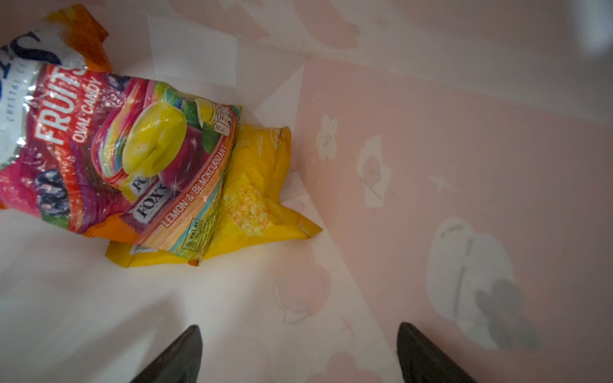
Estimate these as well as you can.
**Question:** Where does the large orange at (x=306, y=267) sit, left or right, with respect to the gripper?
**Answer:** Not in this picture.

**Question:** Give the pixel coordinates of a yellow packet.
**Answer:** (x=255, y=199)

